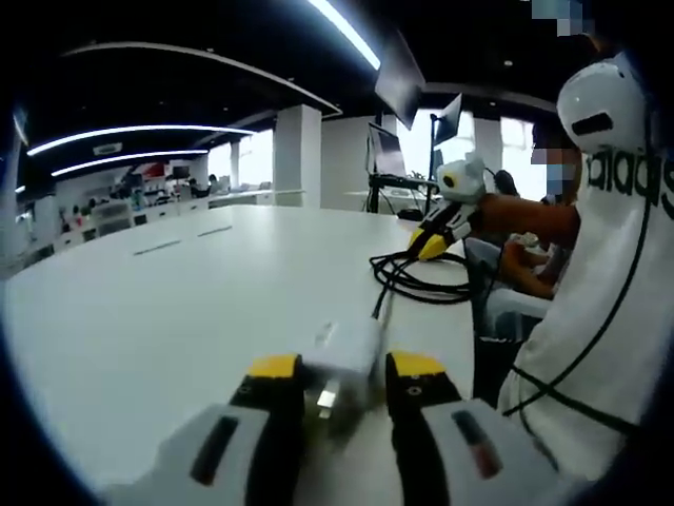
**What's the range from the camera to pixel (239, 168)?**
5.69 metres

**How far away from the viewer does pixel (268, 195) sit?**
3.21 metres

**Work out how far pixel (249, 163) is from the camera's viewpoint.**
5.52 metres

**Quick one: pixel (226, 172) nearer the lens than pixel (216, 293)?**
no

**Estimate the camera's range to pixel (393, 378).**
0.08 metres

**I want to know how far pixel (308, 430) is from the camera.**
0.08 metres

